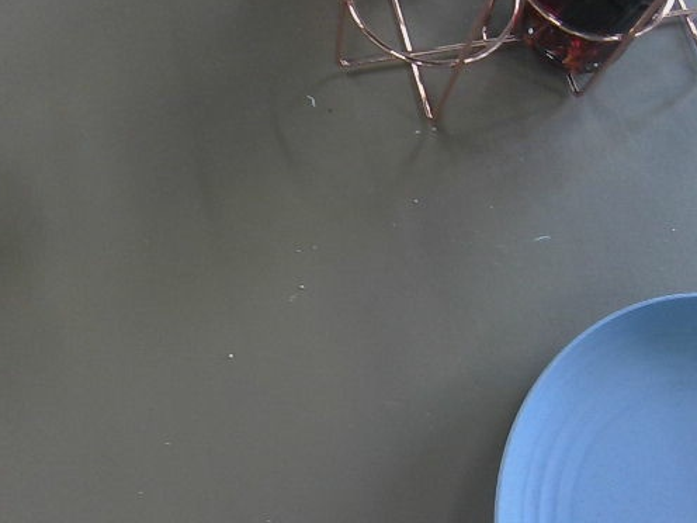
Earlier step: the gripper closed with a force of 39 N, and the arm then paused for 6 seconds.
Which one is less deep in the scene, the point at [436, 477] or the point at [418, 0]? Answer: The point at [436, 477]
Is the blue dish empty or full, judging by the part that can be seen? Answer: Empty
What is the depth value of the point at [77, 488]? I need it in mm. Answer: 297 millimetres
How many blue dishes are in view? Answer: There is one blue dish in view.
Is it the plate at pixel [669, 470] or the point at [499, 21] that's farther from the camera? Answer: The point at [499, 21]
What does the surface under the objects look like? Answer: It is a plain, dark grey surface with small white specks on it.
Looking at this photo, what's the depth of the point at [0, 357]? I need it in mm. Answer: 312 millimetres
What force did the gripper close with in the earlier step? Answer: The gripper closed with a force of 39 N.
